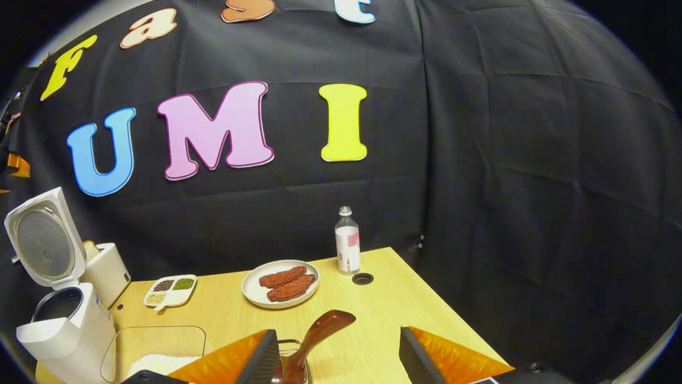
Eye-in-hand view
Compute the depth of the bottle near [347, 241] in camera coordinates.
[a] 598 mm
[b] 371 mm
a

Compute the depth of the table near [411, 303] in camera coordinates.
[a] 144 mm
[b] 258 mm
[c] 464 mm
[d] 80 mm
c

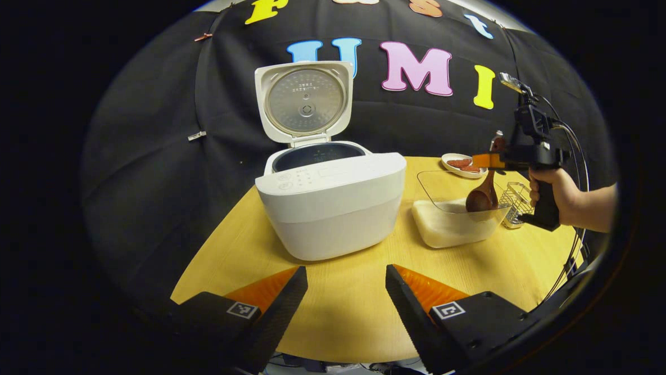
Compute the depth of the wooden table near [348, 313] in camera coordinates.
[a] 210 mm
[b] 304 mm
[c] 440 mm
a

Compute the depth of the white rice cooker near [331, 206] in camera coordinates.
[a] 143 mm
[b] 228 mm
b

